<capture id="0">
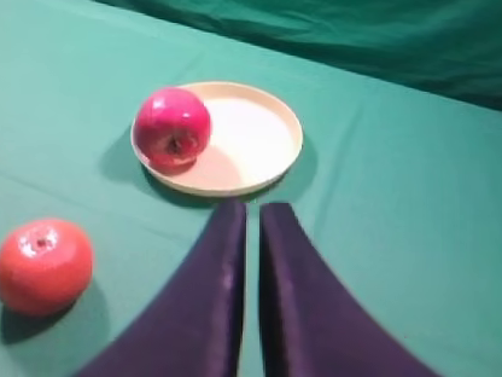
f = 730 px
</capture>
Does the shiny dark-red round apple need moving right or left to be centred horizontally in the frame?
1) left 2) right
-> 2)
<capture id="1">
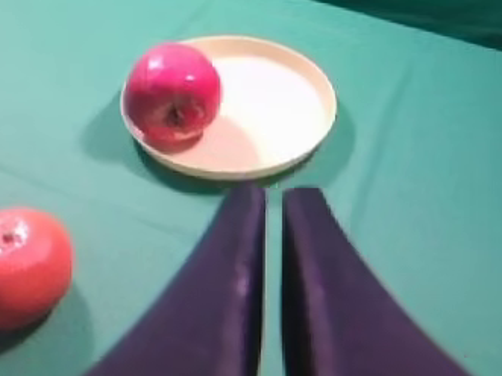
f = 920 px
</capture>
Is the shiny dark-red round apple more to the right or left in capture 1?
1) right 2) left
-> 2)
